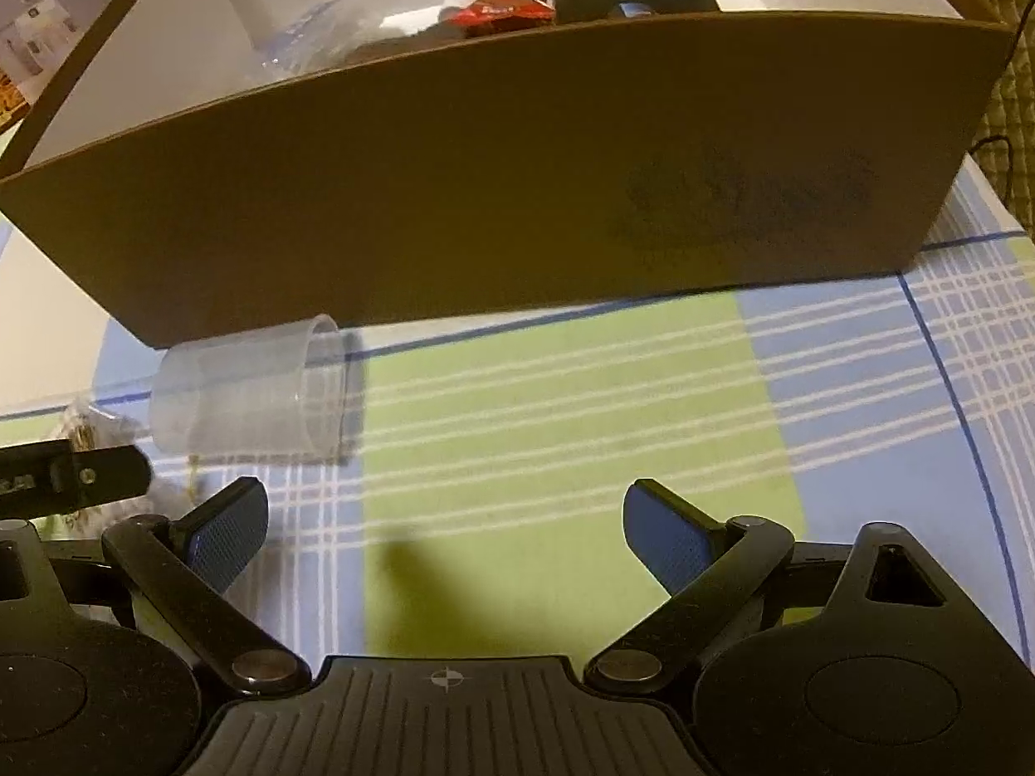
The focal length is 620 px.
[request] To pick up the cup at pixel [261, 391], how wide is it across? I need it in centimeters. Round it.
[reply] 5 centimeters
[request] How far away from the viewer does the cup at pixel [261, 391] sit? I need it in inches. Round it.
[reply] 8 inches
